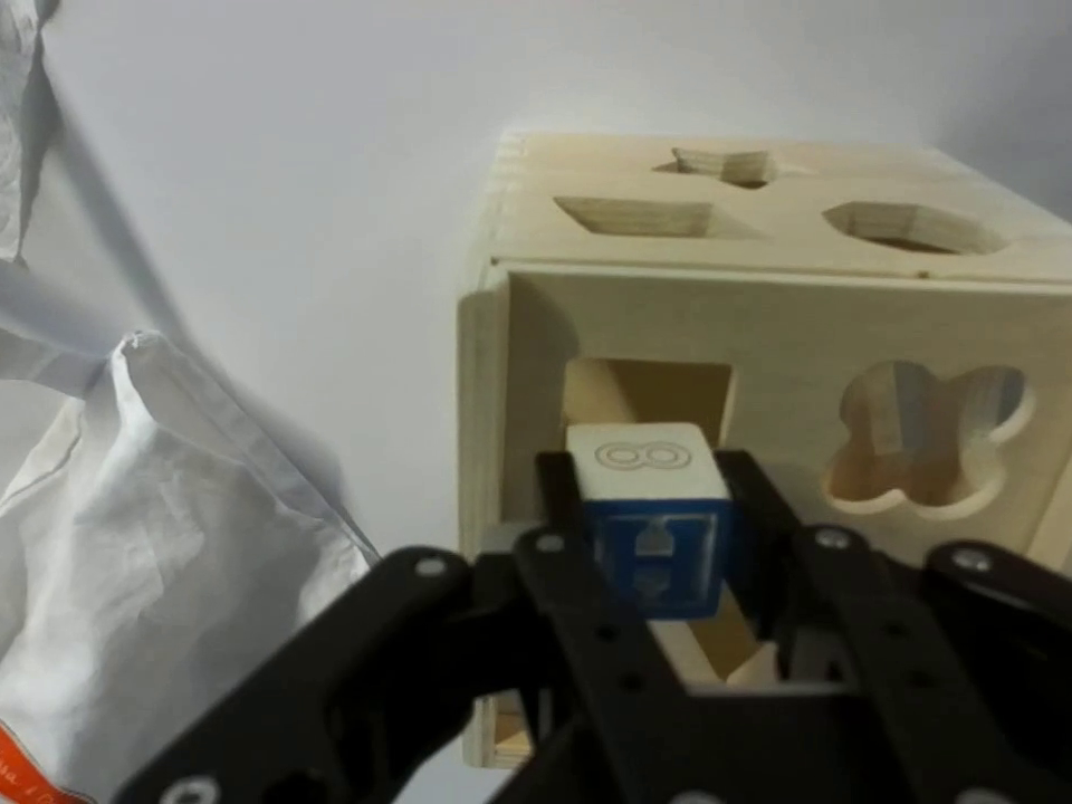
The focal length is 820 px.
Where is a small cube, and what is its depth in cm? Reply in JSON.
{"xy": [650, 478], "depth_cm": 15.3}
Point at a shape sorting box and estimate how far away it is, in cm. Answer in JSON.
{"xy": [813, 297], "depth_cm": 16.0}
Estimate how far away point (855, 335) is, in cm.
16.4
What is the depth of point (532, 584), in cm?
11.5
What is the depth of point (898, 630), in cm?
9.7
